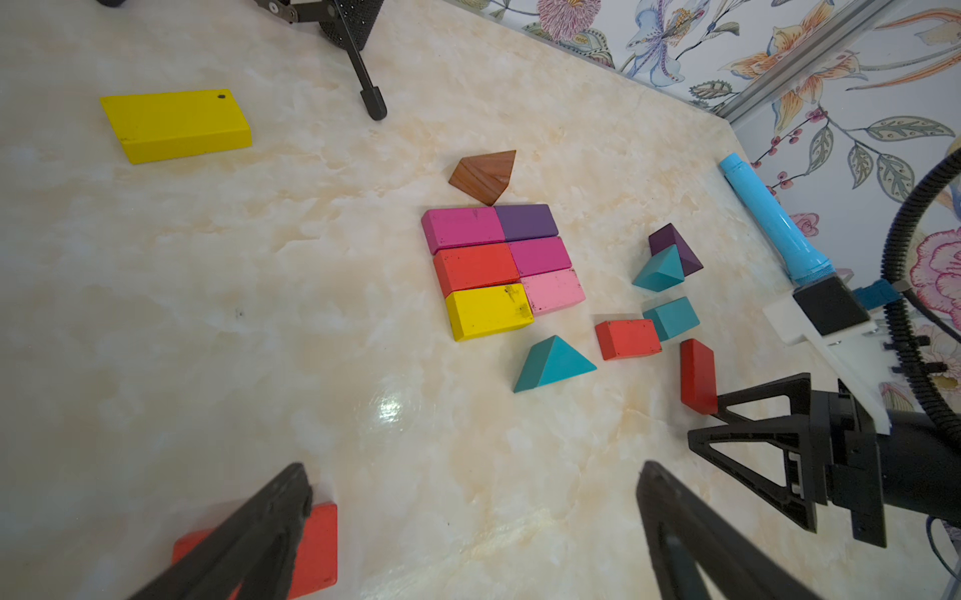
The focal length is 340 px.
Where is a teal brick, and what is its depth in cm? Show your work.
Location: (662, 273)
Endpoints: (633, 284), (681, 261)
Span in the image = sqrt((681 - 633)**2 + (284 - 261)**2) = 53 px
Actual span ~ 5.1 cm
Distance from the camera = focal length * actual span / span in the image = 340 * 5.1 / 53 = 32.7 cm
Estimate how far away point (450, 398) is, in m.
0.215
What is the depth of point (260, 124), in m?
0.224
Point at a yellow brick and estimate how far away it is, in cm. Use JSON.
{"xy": [185, 123], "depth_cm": 18.9}
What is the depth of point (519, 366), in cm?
24.7
